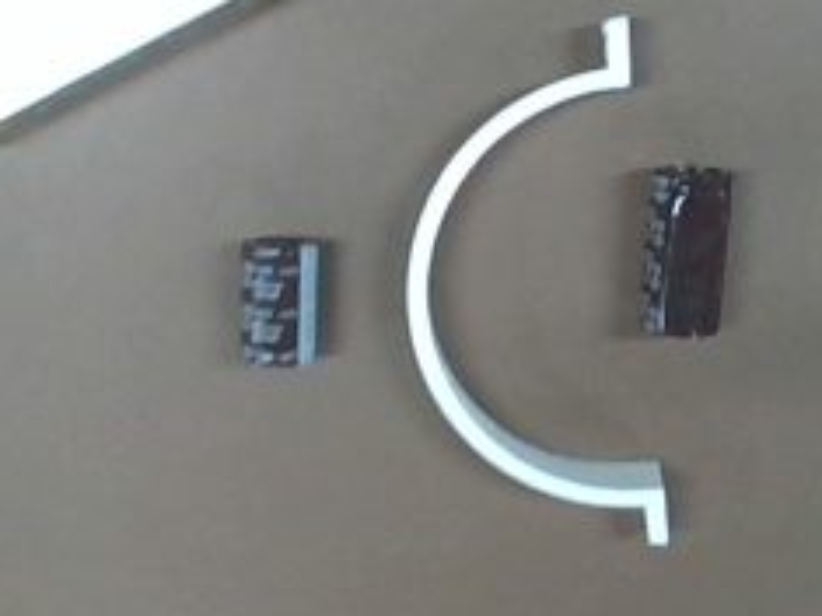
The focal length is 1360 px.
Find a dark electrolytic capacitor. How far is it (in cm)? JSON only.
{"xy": [690, 201], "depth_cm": 49.5}
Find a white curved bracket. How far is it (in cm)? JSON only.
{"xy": [631, 484], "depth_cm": 52.5}
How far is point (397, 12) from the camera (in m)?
0.511
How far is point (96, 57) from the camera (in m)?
0.482
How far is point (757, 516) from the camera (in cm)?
54.4
